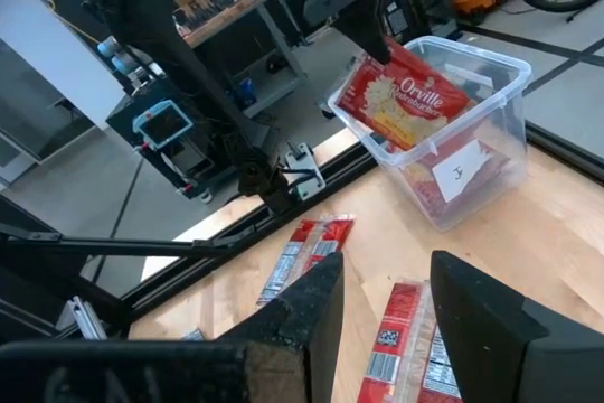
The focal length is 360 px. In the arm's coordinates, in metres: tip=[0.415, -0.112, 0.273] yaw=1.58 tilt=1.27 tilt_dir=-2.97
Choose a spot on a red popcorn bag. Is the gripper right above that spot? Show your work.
Red popcorn bag: pixel (399, 96)
Where the gripper would land: below the picture
Error right in the picture ≈ -0.004 m
Error up in the picture ≈ 0.342 m
Picture right, in the arm's axes = (cos(yaw), sin(yaw)) = (cos(1.58), sin(1.58)) = (-0.009, 1.000)
Picture up, in the arm's axes = (-sin(yaw), cos(yaw)) = (-1.000, -0.009)
Move = error right × picture right + error up × picture up = -0.004 × (-0.009, 1.000) + 0.342 × (-1.000, -0.009) = (-0.342, -0.007) m
Goal = tip + move = (0.415, -0.112) + (-0.342, -0.007) = (0.073, -0.119) m
Length of the move = √((-0.342)² + (-0.007)²) = 0.342 m
Lined up (within 0.02 m)? 0.342 ≥ 0.02, so no
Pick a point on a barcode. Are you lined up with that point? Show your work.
Barcode: pixel (383, 369)
Where the gripper would land: below the picture
Error right in the picture ≈ -0.110 m
Error up in the picture ≈ 0.100 m
Picture right, in the arm's axes = (cos(yaw), sin(yaw)) = (cos(1.58), sin(1.58)) = (-0.009, 1.000)
Picture up, in the arm's axes = (-sin(yaw), cos(yaw)) = (-1.000, -0.009)
Move = error right × picture right + error up × picture up = -0.110 × (-0.009, 1.000) + 0.100 × (-1.000, -0.009) = (-0.099, -0.111) m
Goal = tip + move = (0.415, -0.112) + (-0.099, -0.111) = (0.316, -0.223) m
Length of the move = √((-0.099)² + (-0.111)²) = 0.149 m
Lined up (within 0.02 m)? 0.149 ≥ 0.02, so no
